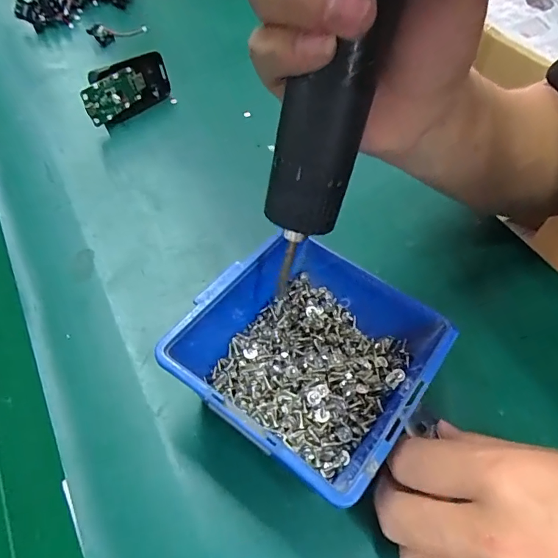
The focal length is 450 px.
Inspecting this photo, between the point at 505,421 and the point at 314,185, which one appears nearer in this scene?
the point at 314,185

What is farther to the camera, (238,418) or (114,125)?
(114,125)

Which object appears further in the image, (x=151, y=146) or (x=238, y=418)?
(x=151, y=146)

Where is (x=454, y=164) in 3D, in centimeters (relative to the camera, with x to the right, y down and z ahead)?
(9.2, -6.1, 23.5)

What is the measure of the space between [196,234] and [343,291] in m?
0.124

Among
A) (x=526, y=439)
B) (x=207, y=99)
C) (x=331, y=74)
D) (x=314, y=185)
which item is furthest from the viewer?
(x=207, y=99)

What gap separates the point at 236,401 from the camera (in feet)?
0.811

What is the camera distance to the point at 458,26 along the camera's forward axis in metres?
0.159

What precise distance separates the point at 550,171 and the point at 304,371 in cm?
19.8

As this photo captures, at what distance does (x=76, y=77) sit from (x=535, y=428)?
48.4 cm

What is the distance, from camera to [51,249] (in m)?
0.317

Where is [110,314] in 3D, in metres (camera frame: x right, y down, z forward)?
(-0.108, 0.023, 0.290)

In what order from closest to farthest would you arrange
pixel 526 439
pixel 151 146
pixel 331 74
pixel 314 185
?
pixel 331 74
pixel 314 185
pixel 526 439
pixel 151 146

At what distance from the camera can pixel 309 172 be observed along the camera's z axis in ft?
0.590

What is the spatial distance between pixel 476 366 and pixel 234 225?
19.3 centimetres

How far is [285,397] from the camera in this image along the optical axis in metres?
0.245

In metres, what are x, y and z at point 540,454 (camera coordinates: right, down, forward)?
(0.102, 0.068, 0.175)

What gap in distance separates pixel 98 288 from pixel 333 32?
22.6cm

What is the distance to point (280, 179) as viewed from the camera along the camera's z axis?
7.27 inches

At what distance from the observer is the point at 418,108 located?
0.185 meters

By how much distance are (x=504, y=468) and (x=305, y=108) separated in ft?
0.509

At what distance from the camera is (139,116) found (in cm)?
41.2

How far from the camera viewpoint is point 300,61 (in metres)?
0.155
